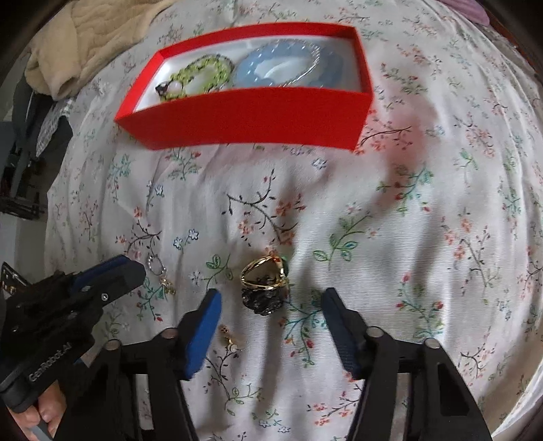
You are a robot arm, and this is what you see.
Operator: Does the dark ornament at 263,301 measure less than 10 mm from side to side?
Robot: nope
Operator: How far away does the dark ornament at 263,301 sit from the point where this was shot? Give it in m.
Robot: 0.117 m
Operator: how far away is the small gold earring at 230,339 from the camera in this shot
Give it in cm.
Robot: 13.0 cm
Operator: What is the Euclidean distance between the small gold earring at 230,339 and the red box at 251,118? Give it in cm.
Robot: 14.5 cm
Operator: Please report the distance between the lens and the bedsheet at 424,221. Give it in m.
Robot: 0.110 m
